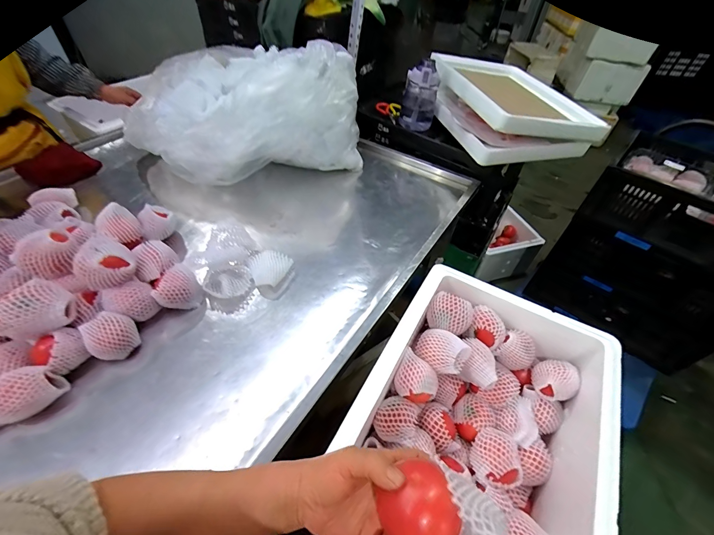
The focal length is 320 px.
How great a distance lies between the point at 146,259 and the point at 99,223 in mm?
191

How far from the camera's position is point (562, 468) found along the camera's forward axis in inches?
20.91

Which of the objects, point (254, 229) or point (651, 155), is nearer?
point (254, 229)

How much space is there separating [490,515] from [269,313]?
47.6 cm

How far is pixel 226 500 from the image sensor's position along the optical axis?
1.005ft

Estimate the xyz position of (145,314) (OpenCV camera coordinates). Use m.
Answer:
(-0.396, 0.088, 0.602)

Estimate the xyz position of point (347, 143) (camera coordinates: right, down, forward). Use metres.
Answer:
(-0.026, -0.355, 0.921)

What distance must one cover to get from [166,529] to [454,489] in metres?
0.260

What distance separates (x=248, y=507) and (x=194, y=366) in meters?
0.307

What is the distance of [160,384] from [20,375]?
0.599ft

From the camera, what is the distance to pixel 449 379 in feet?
2.082

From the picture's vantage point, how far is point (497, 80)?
118.6 cm

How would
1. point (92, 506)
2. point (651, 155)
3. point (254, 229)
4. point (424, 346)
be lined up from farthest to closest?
point (651, 155), point (254, 229), point (424, 346), point (92, 506)

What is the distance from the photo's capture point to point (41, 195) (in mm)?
781

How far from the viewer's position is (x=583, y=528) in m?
0.416

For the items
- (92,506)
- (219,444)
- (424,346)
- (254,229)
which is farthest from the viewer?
(254,229)

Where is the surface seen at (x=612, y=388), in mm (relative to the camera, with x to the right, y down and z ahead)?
(412, 195, 519)

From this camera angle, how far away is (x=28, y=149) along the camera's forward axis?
0.928 meters

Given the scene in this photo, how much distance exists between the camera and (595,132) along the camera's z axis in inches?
35.13

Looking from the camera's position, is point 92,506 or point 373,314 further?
point 373,314

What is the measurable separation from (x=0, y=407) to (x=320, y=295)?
50.0 cm

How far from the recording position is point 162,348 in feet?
1.923

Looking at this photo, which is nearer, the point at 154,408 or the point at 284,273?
the point at 154,408
